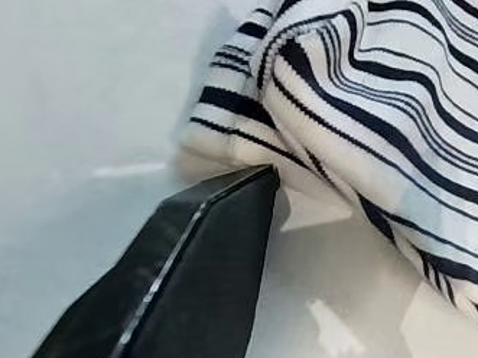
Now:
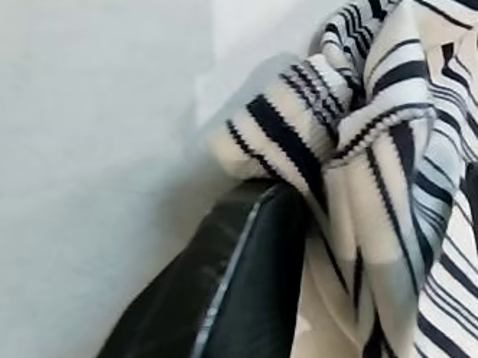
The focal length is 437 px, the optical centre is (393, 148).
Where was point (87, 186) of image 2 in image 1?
[99, 194]
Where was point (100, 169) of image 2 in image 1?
[103, 177]
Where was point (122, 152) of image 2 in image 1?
[114, 158]
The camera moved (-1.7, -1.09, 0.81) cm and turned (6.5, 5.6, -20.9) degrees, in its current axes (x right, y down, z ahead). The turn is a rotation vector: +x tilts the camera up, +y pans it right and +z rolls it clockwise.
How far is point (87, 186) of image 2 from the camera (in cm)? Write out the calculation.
In image 1: (99, 194)
Lens distortion: small
Corrected for the turn = (99, 194) rotated by (-6.5, -5.6, 20.9) degrees = (26, 123)
Shift in y = 123 - 186 = -63 px
Pixels from centre = 123 - 148 = -25 px
Depth = (focal length * move down - pixels from centre * move ahead) / shift = (437 * (-1.09) - (-25) * 0.81) / (-63) = (-476.33 - (-20.25)) / (-63) = -456.08 / (-63) = 7.2 cm
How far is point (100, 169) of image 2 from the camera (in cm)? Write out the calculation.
In image 1: (103, 177)
Lens distortion: small
Corrected for the turn = (103, 177) rotated by (-6.5, -5.6, 20.9) degrees = (38, 108)
Shift in x = 38 - 100 = -62 px
Pixels from centre = 38 - 393 = -355 px
Depth = (focal length * move right - pixels from centre * move ahead) / shift = (437 * (-1.7) - (-355) * 0.81) / (-62) = (-742.9 - (-287.55)) / (-62) = -455.35 / (-62) = 7.3 cm
